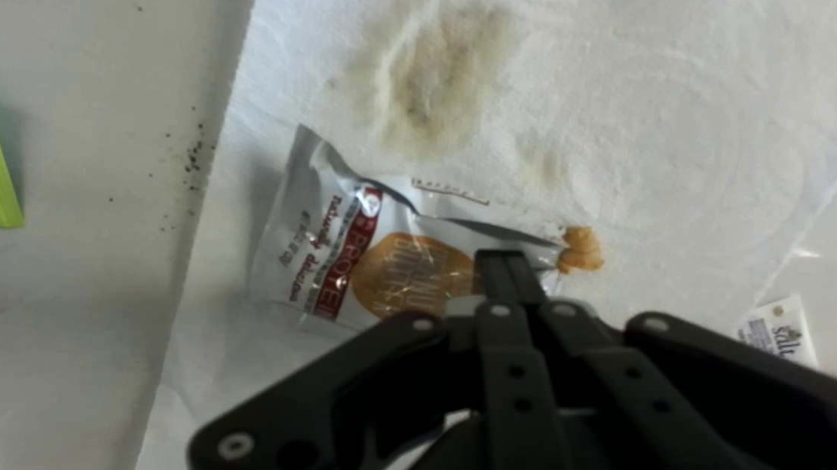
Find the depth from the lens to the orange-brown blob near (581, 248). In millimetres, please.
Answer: around 178 millimetres
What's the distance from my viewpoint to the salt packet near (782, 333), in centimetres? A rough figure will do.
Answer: around 19 centimetres
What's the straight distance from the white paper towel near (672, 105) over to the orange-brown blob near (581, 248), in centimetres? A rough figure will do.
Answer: around 5 centimetres
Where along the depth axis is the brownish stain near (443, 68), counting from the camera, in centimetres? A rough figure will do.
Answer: around 17 centimetres
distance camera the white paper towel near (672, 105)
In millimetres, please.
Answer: around 167 millimetres
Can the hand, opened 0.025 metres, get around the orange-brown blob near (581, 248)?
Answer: yep
